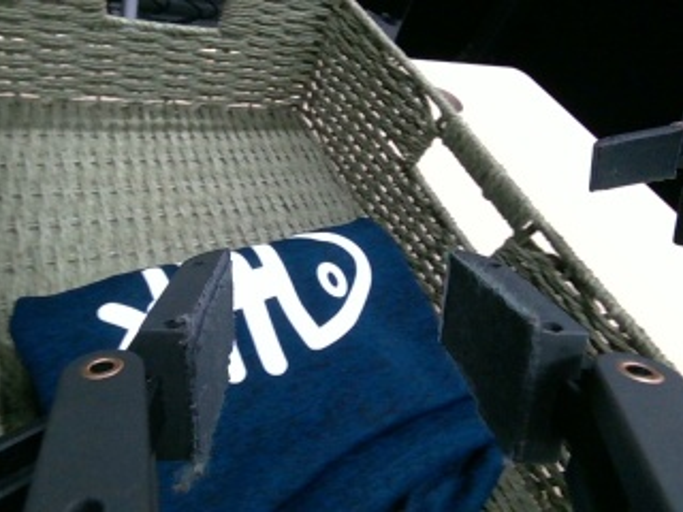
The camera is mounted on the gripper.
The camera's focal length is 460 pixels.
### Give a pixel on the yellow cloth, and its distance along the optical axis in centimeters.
I can't see the yellow cloth here.

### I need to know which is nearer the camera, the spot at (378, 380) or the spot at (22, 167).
The spot at (378, 380) is nearer.

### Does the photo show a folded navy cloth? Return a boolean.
true

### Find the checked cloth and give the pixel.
I can't answer that: there isn't a checked cloth in the photo.

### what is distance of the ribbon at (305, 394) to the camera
I can't find the ribbon in this picture.

